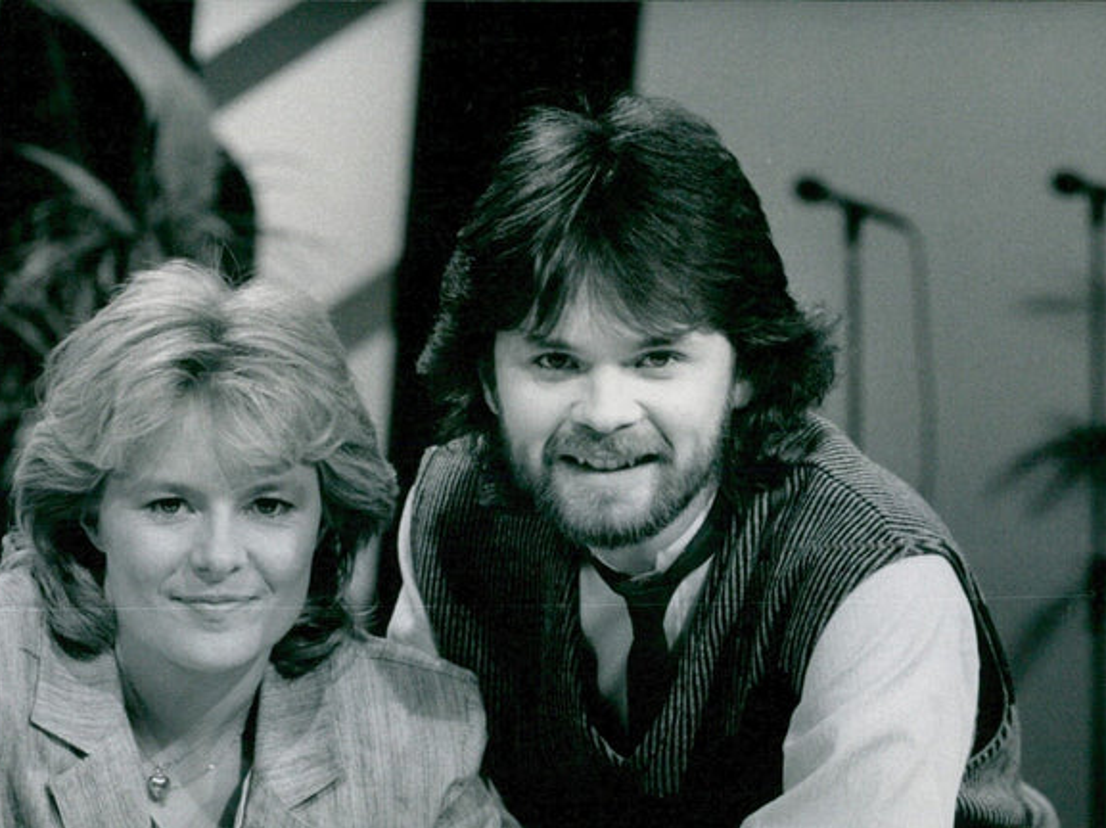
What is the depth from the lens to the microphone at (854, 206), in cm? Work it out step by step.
Opposite edges: (793, 180), (902, 227)
Real span across the view ≈ 17.6 cm
Apparent span = √((902 − 793)² + (227 − 180)²) = 119 px
Focal length ≈ 1660 px
Distance = focal length × real span / apparent span = 1660 × 17.6 / 119 = 245.5 cm
